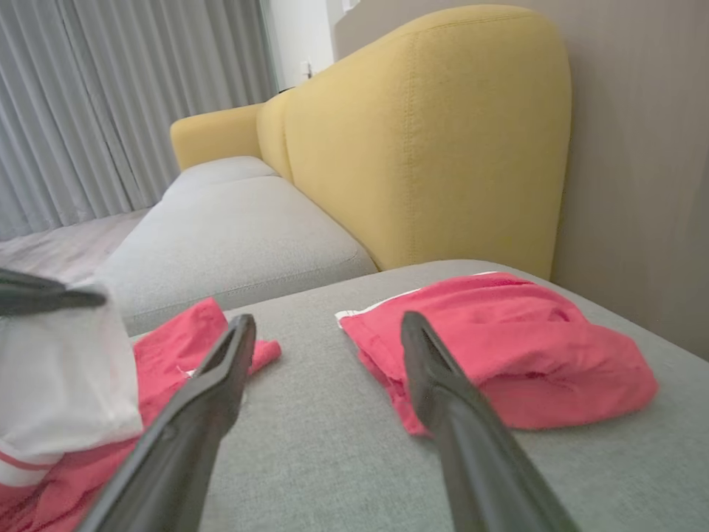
**Can you tell me whether the point at (603, 151) or the point at (345, 416) is closer to the camera? Answer in a sentence.**
Between the point at (345, 416) and the point at (603, 151), the nearer to the camera turns out to be the point at (345, 416).

**Can you tell me whether the point at (283, 307) or the point at (577, 188) is closer to the camera? Answer in a sentence.**
Between the point at (577, 188) and the point at (283, 307), the nearer to the camera turns out to be the point at (283, 307).

**Can you tell me whether the point at (240, 83) or the point at (645, 425) is closer to the camera? Answer in a sentence.**
Between the point at (645, 425) and the point at (240, 83), the nearer to the camera turns out to be the point at (645, 425).

**Estimate how far from the lens the point at (106, 175) is. Give it in cm. Answer in a sentence.**
Measured from the camera, the point at (106, 175) is 305.5 centimetres away.

**Can you measure the point at (603, 151) to the point at (240, 83), in cm? Answer in a sentence.**
The point at (603, 151) and the point at (240, 83) sit about 323.6 centimetres from each other.

